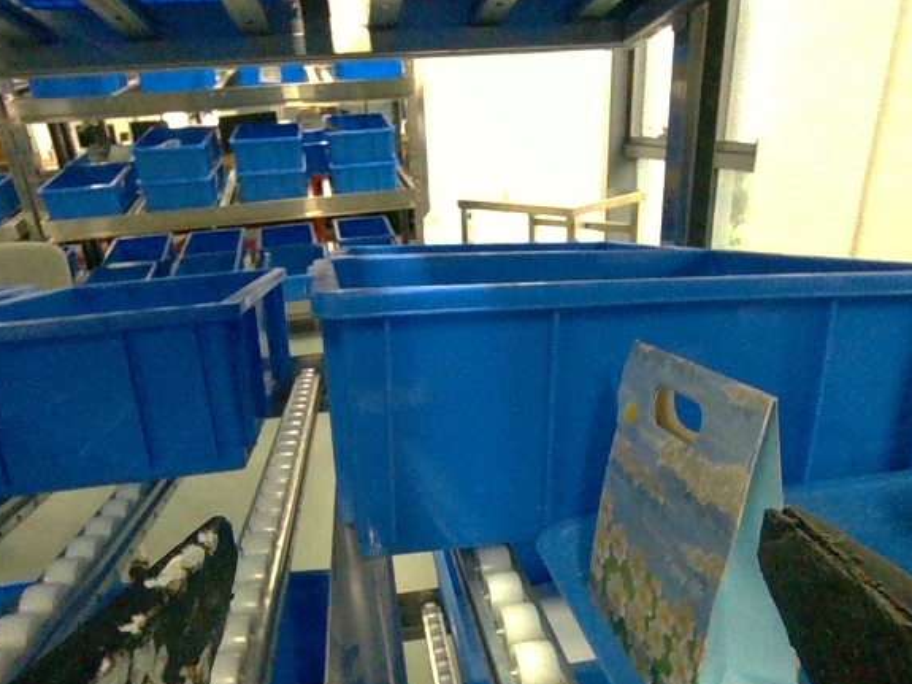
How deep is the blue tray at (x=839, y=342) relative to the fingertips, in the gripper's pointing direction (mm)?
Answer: about 311 millimeters
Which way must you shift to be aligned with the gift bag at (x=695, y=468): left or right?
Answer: right
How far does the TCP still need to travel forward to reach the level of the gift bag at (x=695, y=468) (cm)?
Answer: about 14.3 centimeters
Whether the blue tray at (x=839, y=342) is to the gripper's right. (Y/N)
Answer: Y
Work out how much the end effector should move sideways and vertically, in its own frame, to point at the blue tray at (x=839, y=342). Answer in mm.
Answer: 256 millimeters to the right / 122 millimeters down
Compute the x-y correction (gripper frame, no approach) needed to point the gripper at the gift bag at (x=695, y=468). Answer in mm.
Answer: 97 millimeters to the right / 98 millimeters down
